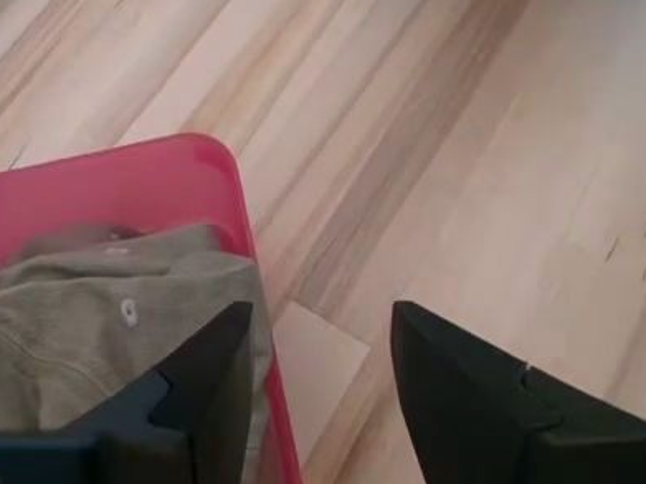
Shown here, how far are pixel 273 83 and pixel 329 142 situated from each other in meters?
0.05

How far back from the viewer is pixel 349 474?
0.22 m

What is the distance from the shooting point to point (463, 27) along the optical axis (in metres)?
0.30

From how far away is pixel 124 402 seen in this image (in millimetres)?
65

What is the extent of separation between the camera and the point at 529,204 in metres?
0.27

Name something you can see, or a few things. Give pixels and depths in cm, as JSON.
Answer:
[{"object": "tan cap", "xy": [27, 331], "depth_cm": 16.3}]

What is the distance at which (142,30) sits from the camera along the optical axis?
0.29 metres

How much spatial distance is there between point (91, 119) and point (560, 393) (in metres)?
0.27

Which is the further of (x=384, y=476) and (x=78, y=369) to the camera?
(x=384, y=476)

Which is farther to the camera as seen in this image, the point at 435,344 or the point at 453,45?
the point at 453,45

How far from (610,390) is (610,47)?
0.18 m

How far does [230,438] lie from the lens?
3.13 inches

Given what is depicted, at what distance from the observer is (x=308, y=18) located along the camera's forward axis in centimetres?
29.6

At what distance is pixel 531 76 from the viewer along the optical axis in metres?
0.29

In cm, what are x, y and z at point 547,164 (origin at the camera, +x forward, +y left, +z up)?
(27.2, -11.0, 3.8)

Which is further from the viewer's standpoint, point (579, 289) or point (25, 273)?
point (579, 289)

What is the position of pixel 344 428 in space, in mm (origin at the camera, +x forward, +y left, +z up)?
(230, -8, -79)

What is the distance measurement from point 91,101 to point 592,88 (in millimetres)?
263
